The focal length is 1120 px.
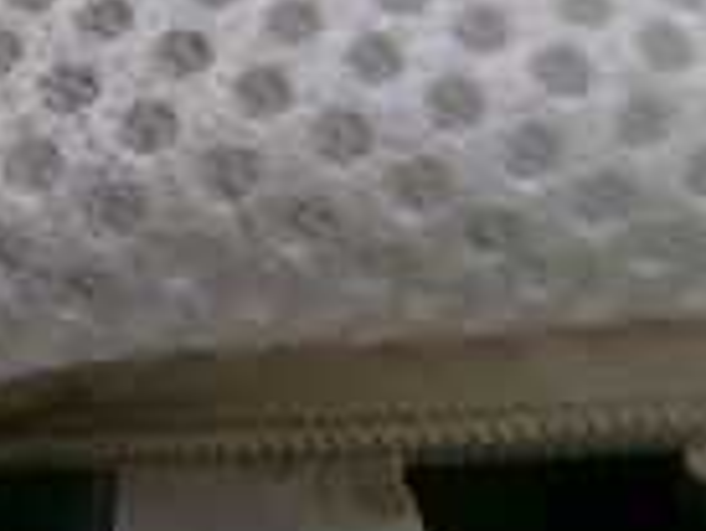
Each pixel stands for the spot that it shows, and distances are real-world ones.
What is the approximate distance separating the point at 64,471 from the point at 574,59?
0.149ft

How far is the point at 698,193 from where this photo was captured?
0.227 feet

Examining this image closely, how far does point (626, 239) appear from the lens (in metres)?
0.070

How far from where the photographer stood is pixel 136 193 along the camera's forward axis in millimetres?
68

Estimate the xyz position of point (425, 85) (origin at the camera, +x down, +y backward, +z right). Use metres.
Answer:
(-0.011, -0.069, 0.004)

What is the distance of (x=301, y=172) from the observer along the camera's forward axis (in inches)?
2.69

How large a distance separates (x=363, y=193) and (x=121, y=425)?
0.083 feet

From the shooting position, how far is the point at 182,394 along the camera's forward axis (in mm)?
77

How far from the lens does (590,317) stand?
0.241ft

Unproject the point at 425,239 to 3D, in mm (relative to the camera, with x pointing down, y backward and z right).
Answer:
(-2, -70, 4)

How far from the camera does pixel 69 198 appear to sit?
0.227 ft

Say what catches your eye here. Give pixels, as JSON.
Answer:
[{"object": "beige zipper band", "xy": [615, 399]}]

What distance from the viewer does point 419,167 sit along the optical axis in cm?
6.8
